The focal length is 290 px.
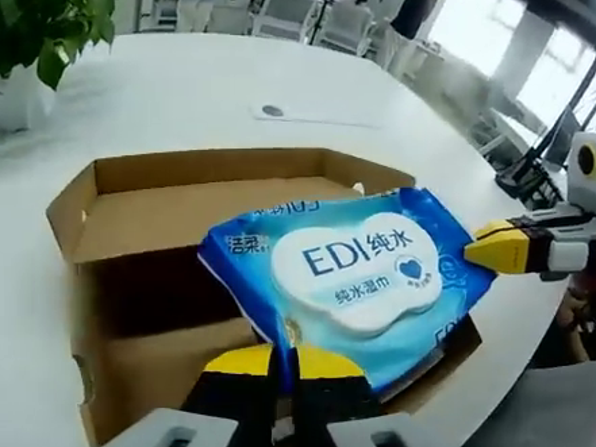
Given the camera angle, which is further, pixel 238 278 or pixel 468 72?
pixel 468 72

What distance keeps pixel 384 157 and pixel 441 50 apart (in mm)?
4689

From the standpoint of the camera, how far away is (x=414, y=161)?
1.815 ft

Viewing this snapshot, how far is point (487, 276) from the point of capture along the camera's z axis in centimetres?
16.9

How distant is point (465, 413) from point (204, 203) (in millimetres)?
375

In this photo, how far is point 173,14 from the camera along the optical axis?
1982 mm

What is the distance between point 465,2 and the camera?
3.09m

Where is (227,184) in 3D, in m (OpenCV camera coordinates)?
(-0.081, -0.045, 0.320)

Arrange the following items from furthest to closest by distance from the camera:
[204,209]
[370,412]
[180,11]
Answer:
[180,11] → [204,209] → [370,412]

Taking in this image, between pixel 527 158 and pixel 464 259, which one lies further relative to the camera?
pixel 527 158

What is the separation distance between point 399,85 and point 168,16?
2.45 meters

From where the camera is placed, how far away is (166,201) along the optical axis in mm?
254

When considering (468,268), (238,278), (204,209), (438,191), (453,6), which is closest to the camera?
(238,278)

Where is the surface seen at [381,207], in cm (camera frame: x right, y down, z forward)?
(5.7, -1.1, 18.6)

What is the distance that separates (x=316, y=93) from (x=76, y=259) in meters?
0.62

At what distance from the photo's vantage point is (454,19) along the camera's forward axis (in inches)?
133.48

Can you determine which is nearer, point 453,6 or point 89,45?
point 89,45

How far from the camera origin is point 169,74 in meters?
0.52

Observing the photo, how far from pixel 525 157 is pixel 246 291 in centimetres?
116.7

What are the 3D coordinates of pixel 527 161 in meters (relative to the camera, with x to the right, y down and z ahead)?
(0.877, -0.225, 0.802)

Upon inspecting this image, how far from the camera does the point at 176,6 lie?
1901 millimetres

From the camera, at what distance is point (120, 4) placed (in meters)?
1.70

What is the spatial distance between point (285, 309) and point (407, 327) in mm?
65
